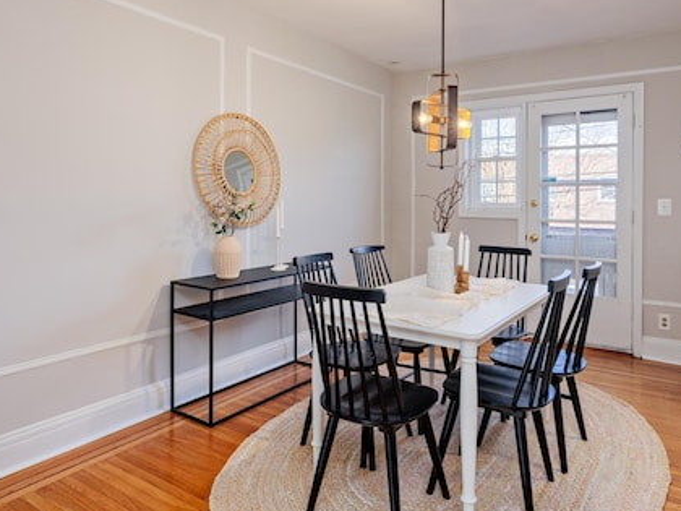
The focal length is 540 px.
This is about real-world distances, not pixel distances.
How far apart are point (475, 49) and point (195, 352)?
10.9 feet

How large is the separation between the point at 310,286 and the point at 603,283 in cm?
331

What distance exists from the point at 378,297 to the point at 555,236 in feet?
10.7

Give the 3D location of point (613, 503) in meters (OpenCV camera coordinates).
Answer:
(1.11, 1.01, 2.23)

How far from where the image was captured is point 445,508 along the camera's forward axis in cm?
219

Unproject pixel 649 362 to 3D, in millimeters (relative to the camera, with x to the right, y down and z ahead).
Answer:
(2389, 826, 4223)

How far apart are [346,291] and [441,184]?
136 inches

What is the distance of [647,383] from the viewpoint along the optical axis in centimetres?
371

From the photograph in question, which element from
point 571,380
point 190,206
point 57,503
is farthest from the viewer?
point 190,206

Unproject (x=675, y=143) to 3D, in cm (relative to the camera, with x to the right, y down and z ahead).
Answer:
(254, -85, 411)

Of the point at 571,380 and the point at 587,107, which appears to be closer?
the point at 571,380

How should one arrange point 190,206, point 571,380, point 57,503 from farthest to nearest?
point 190,206
point 571,380
point 57,503

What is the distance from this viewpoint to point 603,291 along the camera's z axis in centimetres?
449

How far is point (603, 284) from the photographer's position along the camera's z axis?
450cm

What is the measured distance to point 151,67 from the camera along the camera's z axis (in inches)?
120

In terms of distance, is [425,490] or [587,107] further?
[587,107]

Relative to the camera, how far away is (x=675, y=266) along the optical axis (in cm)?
419

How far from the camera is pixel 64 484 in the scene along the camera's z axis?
7.91ft

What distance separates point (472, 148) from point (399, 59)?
1.05m

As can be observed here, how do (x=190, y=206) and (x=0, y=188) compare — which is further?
(x=190, y=206)

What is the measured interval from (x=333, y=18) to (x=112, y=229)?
2.15 meters

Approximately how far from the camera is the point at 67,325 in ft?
8.96

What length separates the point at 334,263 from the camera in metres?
4.60
